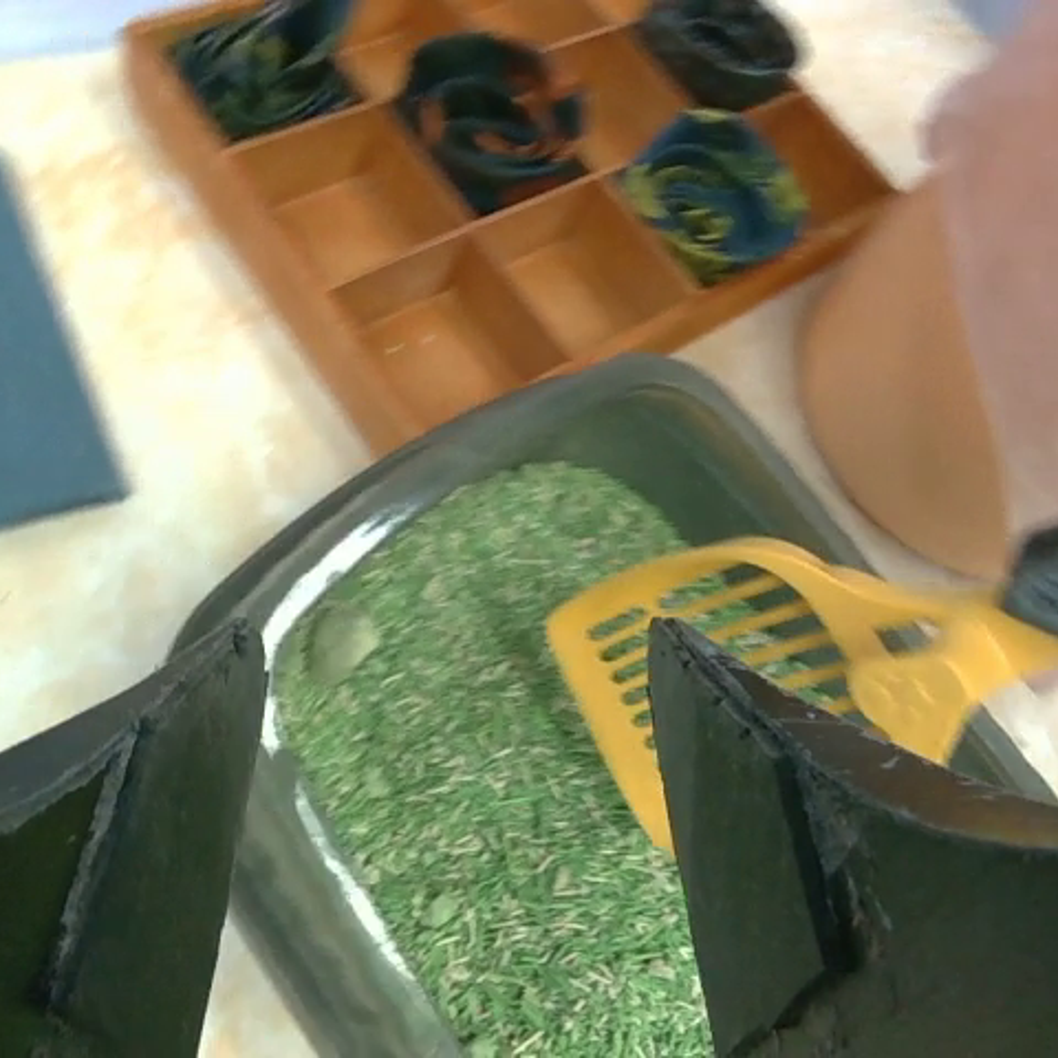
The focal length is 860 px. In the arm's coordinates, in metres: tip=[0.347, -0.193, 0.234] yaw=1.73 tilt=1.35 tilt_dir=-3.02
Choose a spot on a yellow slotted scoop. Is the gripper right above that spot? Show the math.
Yellow slotted scoop: pixel (810, 622)
Going straight down, the gripper lands at: (358, 821)
Gap right in the image ≈ 0.111 m
Gap up in the image ≈ 0.037 m
Image right, in the arm's axes = (cos(yaw), sin(yaw)) = (cos(1.73), sin(1.73)) = (-0.159, 0.987)
Image up, in the arm's axes = (-sin(yaw), cos(yaw)) = (-0.987, -0.159)
Move = gap right × image right + gap up × image up = 0.111 × (-0.159, 0.987) + 0.037 × (-0.987, -0.159) = (-0.054, 0.104) m
Target = tip + move = (0.347, -0.193) + (-0.054, 0.104) = (0.293, -0.089) m
Distance to move = √((-0.054)² + 0.104²) = 0.117 m
Lined up (within 0.02 m)? 0.117 ≥ 0.02, so no
